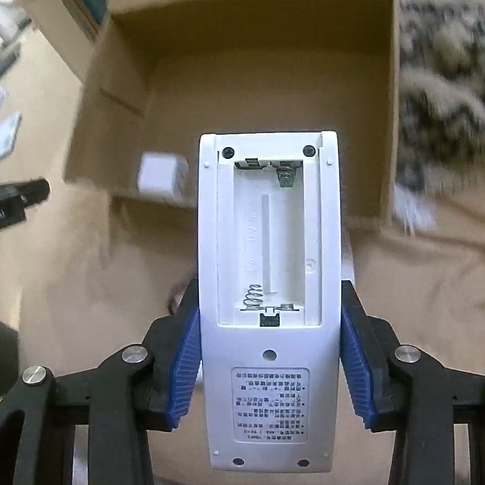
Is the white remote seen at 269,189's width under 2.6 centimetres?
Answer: no
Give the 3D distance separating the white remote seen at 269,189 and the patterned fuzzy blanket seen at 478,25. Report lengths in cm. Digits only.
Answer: 34.5
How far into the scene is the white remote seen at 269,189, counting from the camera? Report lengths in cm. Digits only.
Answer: 10.9
